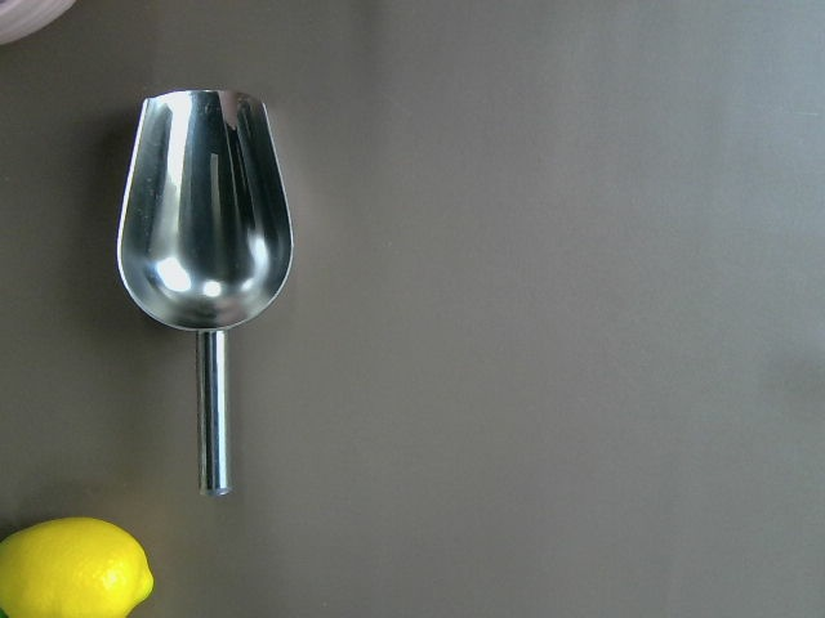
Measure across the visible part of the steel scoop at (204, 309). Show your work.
True size ~ 23.9 cm
Endpoints: (204, 90), (204, 493)
Apparent size = 493 - 90 = 403 px
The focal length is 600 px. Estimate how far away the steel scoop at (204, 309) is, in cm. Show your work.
Depth = focal length * true size / apparent size = 600 * 23.9 / 403 = 35.6 cm
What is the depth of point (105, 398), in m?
0.385
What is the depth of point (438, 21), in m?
0.378
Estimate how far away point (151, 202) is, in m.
0.348
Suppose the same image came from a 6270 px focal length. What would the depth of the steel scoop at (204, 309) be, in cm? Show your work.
Depth = focal length * true size / apparent size = 6270 * 23.9 / 403 = 371.8 cm
